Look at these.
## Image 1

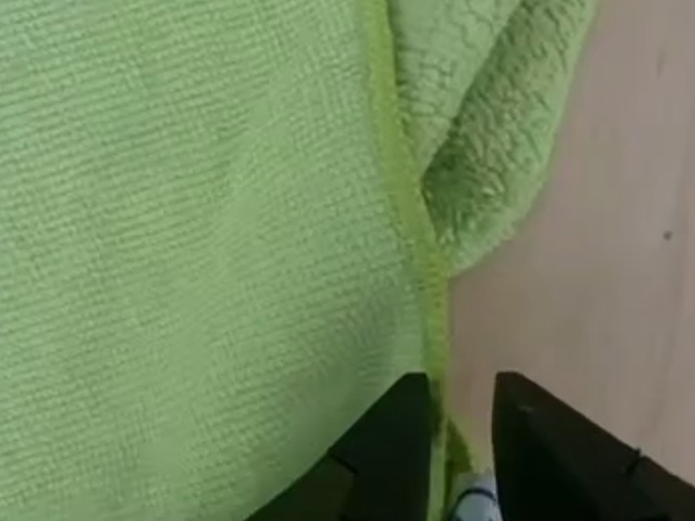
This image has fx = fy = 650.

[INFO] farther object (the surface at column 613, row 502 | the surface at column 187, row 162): surface at column 187, row 162
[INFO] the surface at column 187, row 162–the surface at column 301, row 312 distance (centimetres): 3.6
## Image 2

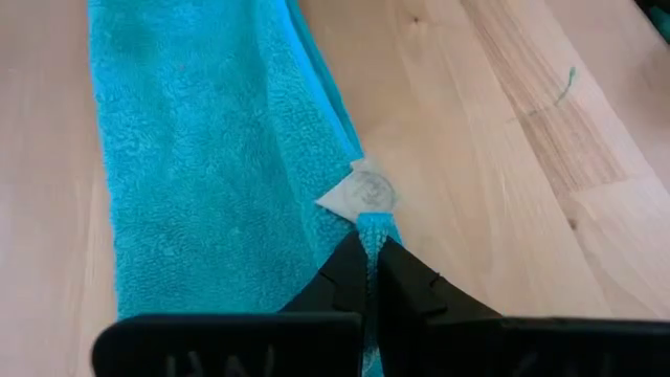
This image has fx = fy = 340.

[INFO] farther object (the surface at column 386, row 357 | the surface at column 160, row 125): surface at column 160, row 125
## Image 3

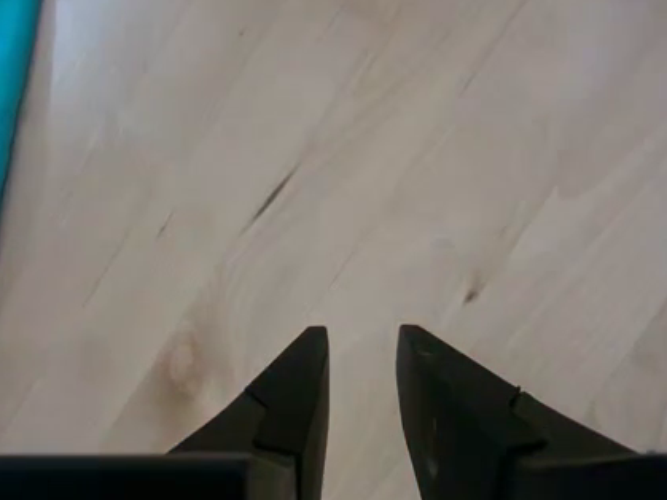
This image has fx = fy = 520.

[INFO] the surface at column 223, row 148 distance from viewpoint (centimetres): 22.6
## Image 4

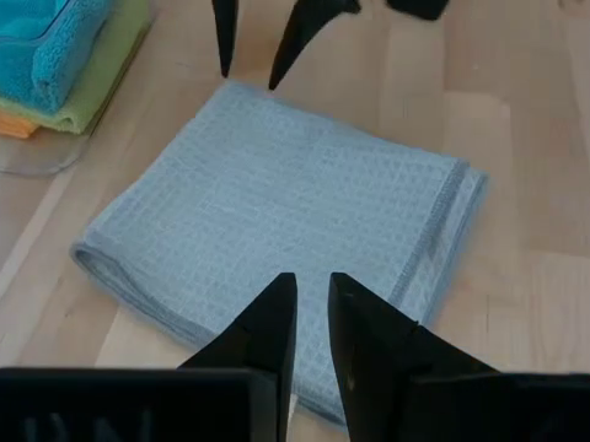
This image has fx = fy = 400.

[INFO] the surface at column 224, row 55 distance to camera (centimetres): 25.9
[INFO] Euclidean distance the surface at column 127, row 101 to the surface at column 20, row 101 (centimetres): 7.9
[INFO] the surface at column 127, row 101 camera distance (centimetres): 33.4
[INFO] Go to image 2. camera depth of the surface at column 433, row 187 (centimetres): 16.8
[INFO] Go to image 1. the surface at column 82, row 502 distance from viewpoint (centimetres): 13.0
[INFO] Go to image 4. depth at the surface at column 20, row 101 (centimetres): 29.0
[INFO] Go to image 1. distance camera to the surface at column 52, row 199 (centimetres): 12.8
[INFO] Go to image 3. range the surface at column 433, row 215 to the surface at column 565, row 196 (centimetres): 4.5
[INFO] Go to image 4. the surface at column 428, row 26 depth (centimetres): 35.5
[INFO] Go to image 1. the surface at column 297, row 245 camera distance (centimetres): 12.6
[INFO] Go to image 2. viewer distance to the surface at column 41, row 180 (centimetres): 19.7
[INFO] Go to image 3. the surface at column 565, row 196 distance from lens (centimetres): 18.2
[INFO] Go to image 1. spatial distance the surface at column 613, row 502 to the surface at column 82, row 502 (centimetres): 10.8
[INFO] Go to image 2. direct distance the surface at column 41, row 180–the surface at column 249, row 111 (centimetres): 13.2
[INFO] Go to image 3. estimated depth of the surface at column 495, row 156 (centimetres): 19.2
